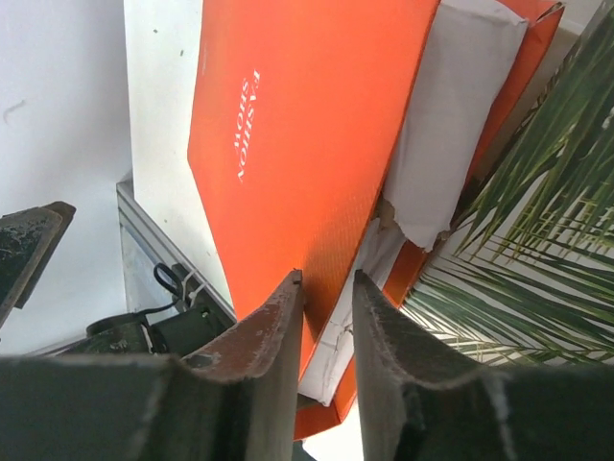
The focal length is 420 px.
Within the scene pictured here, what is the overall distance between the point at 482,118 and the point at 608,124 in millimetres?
28

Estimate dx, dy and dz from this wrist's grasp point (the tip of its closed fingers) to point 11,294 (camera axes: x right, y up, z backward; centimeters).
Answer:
(-15.4, -1.5, -6.3)

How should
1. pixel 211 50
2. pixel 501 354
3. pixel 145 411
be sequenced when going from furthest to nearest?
pixel 211 50 → pixel 501 354 → pixel 145 411

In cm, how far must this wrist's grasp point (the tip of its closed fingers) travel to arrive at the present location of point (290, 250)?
2.1

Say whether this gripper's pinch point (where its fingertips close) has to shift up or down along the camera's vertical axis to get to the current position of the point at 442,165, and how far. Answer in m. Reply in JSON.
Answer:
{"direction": "up", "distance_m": 0.034}

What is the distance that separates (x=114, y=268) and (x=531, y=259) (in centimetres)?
75.2

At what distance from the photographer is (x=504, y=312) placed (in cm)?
12.1

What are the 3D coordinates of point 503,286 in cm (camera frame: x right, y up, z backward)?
(5.8, -1.7, -11.8)

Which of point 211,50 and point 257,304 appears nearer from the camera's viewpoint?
point 257,304

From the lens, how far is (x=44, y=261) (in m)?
0.23

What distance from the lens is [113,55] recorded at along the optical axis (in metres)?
0.57

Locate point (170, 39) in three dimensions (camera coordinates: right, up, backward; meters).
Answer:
(-0.135, 0.189, -0.418)

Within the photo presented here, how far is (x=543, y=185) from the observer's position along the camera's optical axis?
101 millimetres

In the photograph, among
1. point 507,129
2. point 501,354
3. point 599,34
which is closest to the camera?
point 599,34

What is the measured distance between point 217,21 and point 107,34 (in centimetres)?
37.5

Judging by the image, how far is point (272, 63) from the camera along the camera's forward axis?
6.93 inches

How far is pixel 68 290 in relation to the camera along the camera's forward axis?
709 millimetres

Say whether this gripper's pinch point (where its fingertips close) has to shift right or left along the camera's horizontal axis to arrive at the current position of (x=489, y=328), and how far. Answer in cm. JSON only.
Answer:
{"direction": "right", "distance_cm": 5.0}

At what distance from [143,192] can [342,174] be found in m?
0.51

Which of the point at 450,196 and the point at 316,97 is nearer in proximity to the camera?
the point at 450,196

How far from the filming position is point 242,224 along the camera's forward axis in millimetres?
222

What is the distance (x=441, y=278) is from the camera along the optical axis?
13.0cm

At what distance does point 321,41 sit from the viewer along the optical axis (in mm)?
134

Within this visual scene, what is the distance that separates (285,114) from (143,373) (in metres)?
0.14

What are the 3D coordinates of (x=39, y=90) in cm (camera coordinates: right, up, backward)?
(-33.9, 17.8, -54.3)

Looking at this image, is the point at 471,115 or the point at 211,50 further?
the point at 211,50
